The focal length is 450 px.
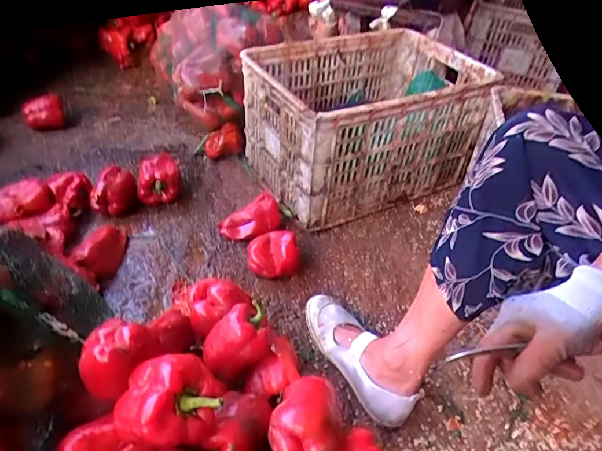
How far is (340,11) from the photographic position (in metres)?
1.365

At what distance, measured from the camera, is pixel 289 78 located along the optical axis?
1100 mm

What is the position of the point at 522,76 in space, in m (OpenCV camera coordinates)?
(0.737, -0.495, 1.509)

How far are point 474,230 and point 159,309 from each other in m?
0.584

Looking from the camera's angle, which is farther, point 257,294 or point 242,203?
point 242,203

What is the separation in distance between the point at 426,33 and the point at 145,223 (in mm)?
862

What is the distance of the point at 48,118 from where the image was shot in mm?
1129

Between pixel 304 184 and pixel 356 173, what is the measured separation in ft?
0.372

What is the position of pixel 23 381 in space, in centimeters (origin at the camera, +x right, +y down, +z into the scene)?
(-34.5, 19.5, 56.5)

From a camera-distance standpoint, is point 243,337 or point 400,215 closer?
point 243,337

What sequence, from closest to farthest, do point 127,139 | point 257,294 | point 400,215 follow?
point 257,294 < point 400,215 < point 127,139

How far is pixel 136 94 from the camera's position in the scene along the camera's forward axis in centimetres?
128.3

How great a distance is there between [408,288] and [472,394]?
23.8 cm

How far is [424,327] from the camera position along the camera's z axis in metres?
0.631

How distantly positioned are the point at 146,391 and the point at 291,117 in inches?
22.47

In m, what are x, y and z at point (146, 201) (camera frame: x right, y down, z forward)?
(-0.349, -0.054, 1.024)

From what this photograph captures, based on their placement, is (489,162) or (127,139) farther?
(127,139)

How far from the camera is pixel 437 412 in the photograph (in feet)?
2.319

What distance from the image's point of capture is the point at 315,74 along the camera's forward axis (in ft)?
3.788

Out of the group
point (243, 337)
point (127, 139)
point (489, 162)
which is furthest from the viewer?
point (127, 139)

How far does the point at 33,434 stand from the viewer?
1.805ft

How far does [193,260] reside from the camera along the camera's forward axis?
93.9 cm

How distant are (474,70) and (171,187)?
2.457 ft
